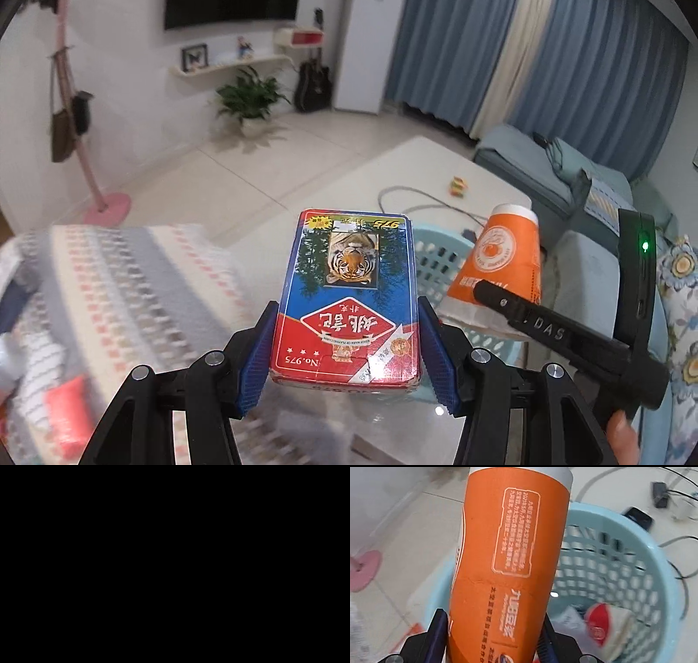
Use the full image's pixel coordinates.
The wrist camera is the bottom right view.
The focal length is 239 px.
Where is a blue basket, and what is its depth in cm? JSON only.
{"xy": [658, 586], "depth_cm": 18.8}
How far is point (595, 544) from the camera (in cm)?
28.7
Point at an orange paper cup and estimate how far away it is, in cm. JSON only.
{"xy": [508, 586], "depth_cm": 8.7}
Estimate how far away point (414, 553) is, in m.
1.46
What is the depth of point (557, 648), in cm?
8.5
